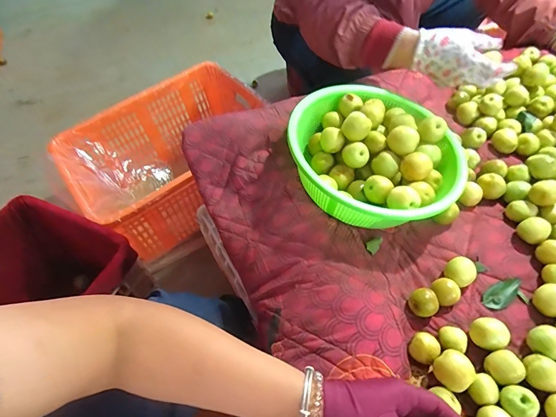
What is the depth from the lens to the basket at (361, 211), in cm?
53.0
